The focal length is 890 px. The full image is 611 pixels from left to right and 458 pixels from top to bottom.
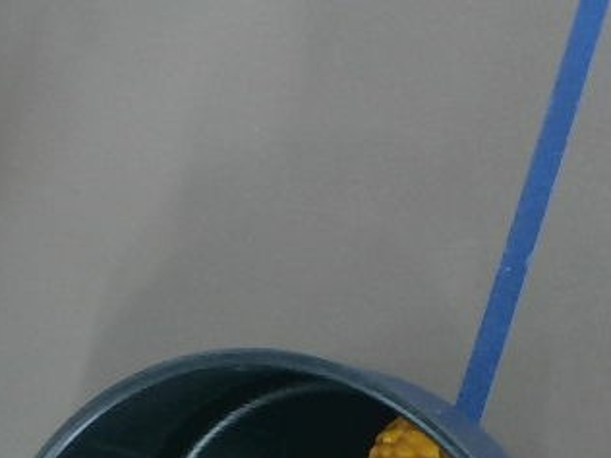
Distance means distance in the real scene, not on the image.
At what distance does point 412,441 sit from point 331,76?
0.144 metres

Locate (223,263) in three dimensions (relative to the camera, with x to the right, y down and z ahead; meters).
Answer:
(-0.032, 0.014, 0.351)

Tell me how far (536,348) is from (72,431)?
156mm

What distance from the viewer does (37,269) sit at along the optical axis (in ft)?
1.244

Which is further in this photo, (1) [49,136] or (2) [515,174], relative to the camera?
(1) [49,136]

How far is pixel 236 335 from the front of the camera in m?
0.344

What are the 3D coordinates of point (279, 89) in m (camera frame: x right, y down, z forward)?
(-0.010, -0.055, 0.353)

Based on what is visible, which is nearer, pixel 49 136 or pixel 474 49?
pixel 474 49

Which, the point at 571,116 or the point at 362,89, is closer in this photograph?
the point at 571,116

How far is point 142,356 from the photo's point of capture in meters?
0.357

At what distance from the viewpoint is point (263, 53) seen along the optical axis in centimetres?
35.8

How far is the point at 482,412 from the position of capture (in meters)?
0.309

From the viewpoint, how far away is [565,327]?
11.96 inches

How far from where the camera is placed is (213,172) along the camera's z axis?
35.8cm

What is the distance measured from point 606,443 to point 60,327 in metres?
0.218

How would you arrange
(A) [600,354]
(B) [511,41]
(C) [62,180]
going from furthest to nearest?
1. (C) [62,180]
2. (B) [511,41]
3. (A) [600,354]

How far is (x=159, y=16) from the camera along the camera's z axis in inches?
14.82

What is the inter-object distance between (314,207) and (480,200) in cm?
6.3

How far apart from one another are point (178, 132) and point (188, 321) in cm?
7.7

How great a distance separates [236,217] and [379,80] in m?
0.077

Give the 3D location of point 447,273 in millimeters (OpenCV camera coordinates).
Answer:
(51, 16, 320)

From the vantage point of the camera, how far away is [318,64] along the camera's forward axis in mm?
349

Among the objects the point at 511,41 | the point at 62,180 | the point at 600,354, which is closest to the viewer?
the point at 600,354
